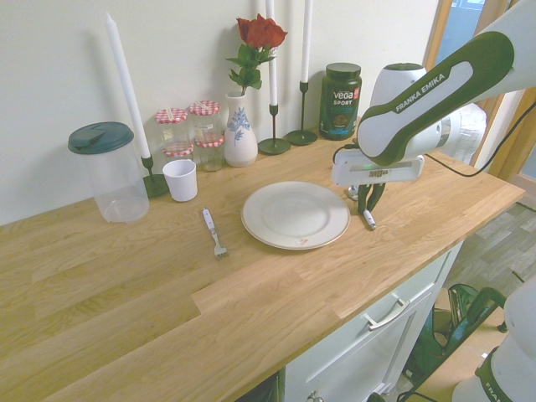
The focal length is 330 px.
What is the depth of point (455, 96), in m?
0.412
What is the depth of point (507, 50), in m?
0.363
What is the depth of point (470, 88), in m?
0.396
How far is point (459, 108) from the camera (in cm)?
42.8
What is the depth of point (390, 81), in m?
0.582
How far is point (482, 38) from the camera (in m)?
0.379
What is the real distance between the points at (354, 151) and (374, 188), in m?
0.128
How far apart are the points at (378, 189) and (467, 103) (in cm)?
35.6
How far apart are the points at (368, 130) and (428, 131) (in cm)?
9.3
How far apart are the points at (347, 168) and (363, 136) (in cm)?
16.5
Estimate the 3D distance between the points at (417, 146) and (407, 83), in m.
0.124
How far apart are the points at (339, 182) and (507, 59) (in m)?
0.391
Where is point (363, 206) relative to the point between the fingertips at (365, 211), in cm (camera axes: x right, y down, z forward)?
-1.4, -1.3, -2.6
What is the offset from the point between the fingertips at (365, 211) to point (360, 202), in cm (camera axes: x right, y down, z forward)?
-2.2, -2.3, -3.5
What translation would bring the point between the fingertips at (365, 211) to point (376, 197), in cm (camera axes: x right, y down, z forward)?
1.4, -3.5, -4.0
